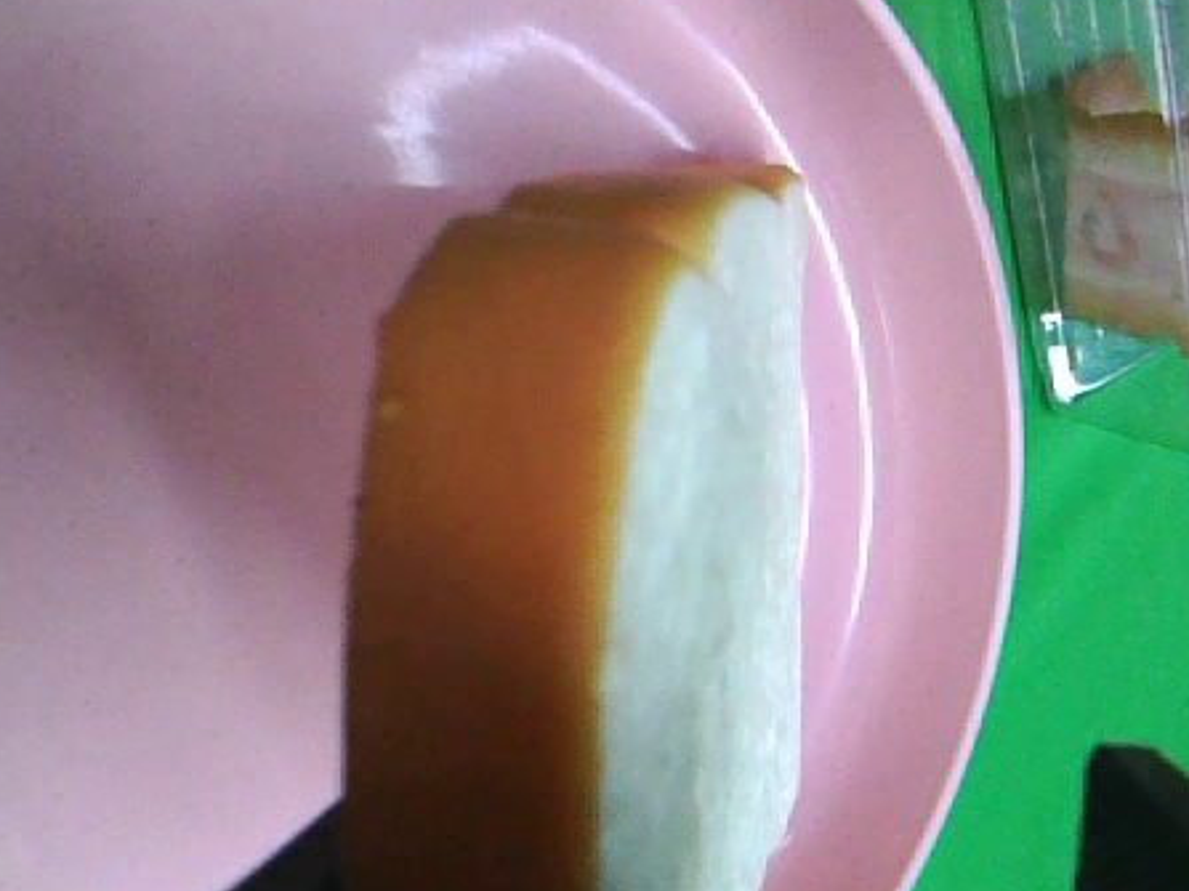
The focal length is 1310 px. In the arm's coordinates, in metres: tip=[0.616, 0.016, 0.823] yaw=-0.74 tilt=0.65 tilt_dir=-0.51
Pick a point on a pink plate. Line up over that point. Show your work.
Pink plate: pixel (200, 134)
Going straight down, the gripper lands at: (391, 611)
Offset right in the picture: about -0.021 m
Offset up in the picture: about 0.065 m
Picture right, in the arm's axes = (cos(yaw), sin(yaw)) = (cos(-0.74), sin(-0.74)) = (0.738, -0.674)
Picture up, in the arm's axes = (-sin(yaw), cos(yaw)) = (0.674, 0.738)
Move = offset right * picture right + offset up * picture up = -0.021 * (0.738, -0.674) + 0.065 * (0.674, 0.738) = (0.028, 0.062) m
Target = tip + move = (0.616, 0.016) + (0.028, 0.062) = (0.644, 0.078) m
Length of the move = sqrt(0.028^2 + 0.062^2) = 0.068 m
Already lined up (within 0.02 m)? 0.068 >= 0.02, so no
